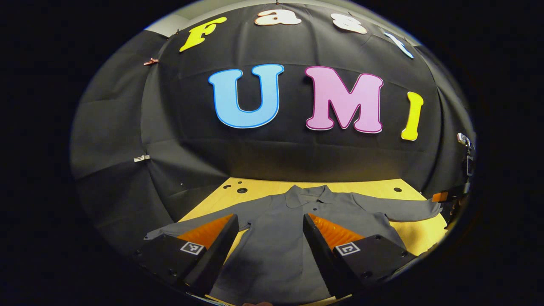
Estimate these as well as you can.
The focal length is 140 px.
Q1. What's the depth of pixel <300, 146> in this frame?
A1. 58.5 cm.

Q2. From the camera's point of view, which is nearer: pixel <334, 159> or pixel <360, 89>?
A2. Pixel <360, 89>.

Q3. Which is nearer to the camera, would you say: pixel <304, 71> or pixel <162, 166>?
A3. Pixel <304, 71>.

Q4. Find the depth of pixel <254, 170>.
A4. 71.3 cm.

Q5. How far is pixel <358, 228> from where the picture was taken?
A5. 31.6 cm.

